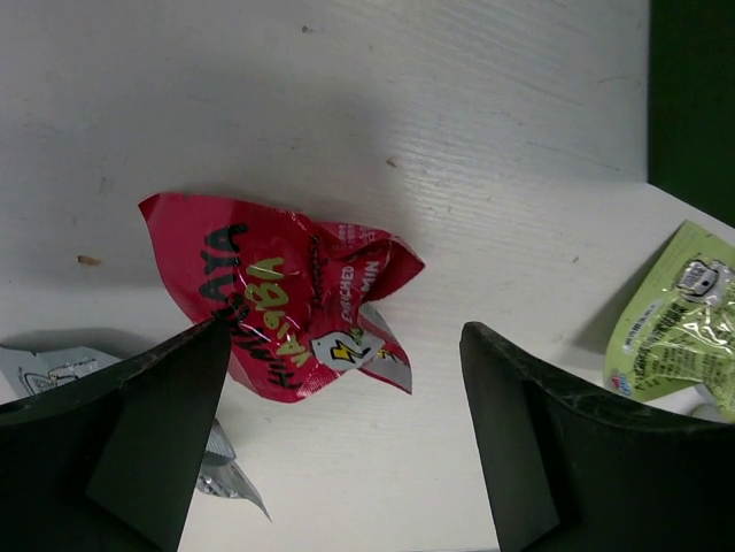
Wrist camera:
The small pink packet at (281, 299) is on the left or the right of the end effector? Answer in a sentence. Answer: The small pink packet at (281, 299) lies to the gripper's left.
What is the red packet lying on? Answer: The red packet is lying on a white surface.
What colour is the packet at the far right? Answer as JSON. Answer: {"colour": "light green"}
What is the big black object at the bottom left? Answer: It is one of the gripper's fingers.
